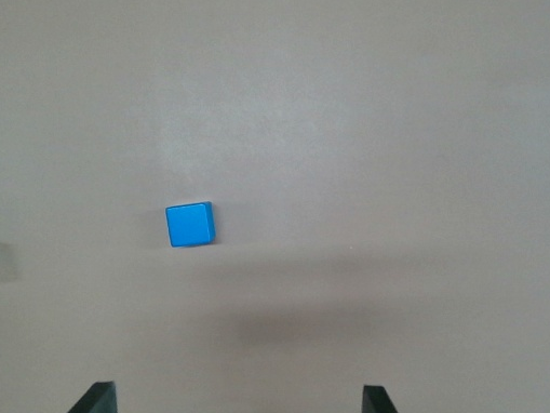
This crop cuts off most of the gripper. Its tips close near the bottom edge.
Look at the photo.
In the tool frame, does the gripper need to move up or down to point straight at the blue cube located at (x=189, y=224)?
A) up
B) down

A)

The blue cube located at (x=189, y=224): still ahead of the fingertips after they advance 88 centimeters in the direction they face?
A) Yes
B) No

B)

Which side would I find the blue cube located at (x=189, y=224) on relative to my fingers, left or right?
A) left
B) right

A)

